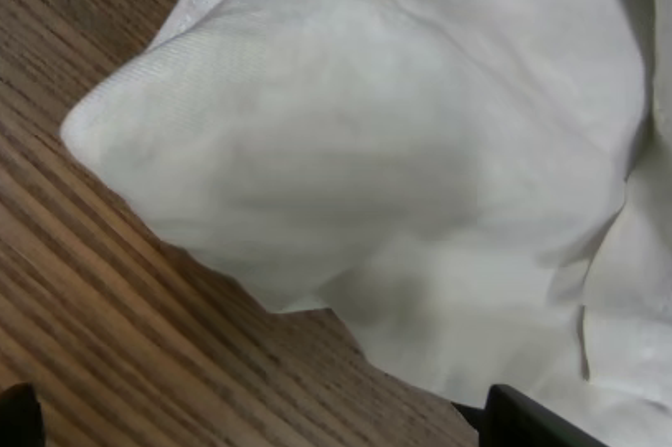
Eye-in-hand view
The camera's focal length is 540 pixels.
My fingers vs the white cloth at 359,132: how far apart, left to right?
1.6 cm to the right
Does the robot need to move its hand up or down, as its camera sees things, to point at the white cloth at 359,132?
A) up
B) down
A
How far in front of the tool tip does the white cloth at 359,132 sit along the approach axis, ignoring sideways offset?
1.7 cm
